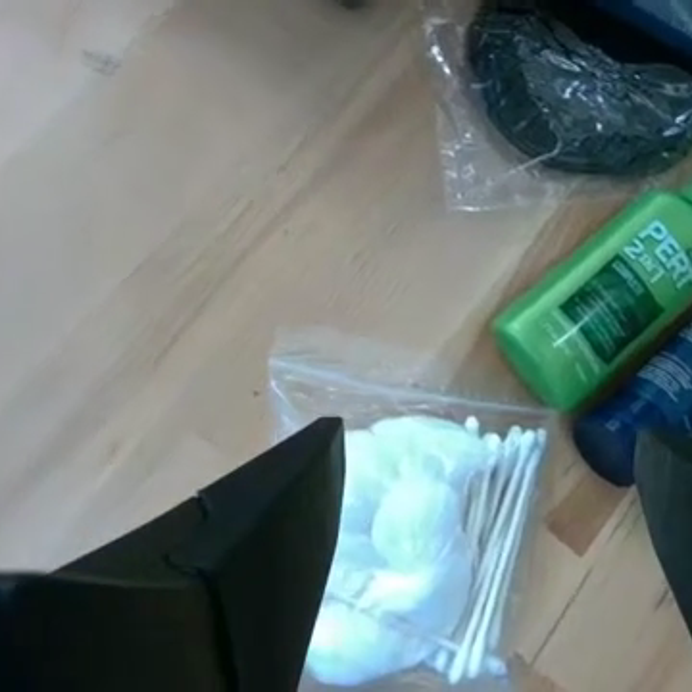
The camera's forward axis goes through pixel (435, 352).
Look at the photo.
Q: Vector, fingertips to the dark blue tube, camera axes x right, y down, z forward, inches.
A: (3.0, -0.6, 3.9)
